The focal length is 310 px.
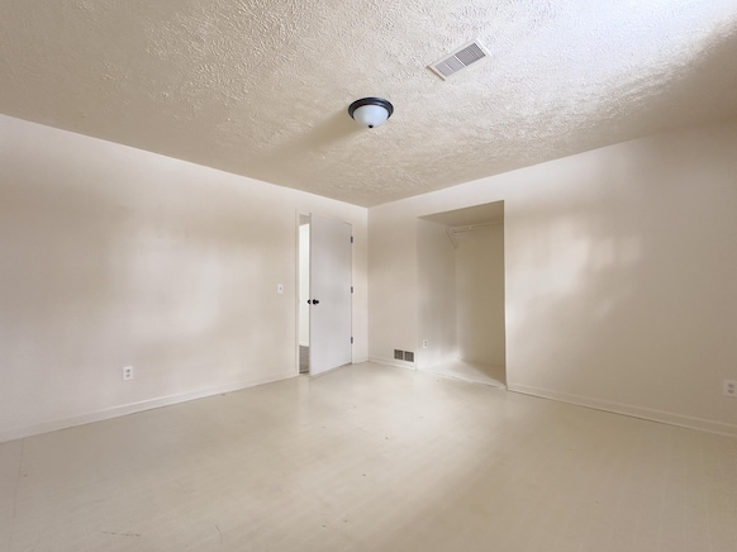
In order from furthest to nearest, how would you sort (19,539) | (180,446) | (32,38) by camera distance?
(180,446), (32,38), (19,539)

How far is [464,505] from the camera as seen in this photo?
1577mm

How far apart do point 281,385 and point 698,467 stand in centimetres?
337

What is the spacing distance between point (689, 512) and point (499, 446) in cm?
90

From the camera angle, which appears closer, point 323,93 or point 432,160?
point 323,93

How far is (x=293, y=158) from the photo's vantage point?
9.90 feet

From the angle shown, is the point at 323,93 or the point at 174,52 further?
the point at 323,93

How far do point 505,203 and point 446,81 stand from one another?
6.45 ft

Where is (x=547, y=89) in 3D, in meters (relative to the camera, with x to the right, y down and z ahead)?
(1.14, -1.19, 2.09)

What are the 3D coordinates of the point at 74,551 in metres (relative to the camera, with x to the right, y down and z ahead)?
(-1.23, 1.15, 1.23)

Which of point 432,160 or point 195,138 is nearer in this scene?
point 195,138

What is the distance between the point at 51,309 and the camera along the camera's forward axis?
2320 millimetres

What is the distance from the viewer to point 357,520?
146 centimetres

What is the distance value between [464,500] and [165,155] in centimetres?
357

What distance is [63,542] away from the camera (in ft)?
4.17

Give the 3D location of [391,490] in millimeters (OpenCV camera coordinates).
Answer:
(121, 1166, 1686)

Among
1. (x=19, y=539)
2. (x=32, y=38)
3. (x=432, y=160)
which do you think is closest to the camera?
(x=19, y=539)

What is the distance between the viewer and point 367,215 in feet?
16.3

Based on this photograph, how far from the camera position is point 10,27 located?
1459 mm

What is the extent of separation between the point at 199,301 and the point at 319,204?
2.00 metres

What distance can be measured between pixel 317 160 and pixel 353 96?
106 centimetres

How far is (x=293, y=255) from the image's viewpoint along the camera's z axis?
3.91 metres

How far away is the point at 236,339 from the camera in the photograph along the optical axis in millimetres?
3368
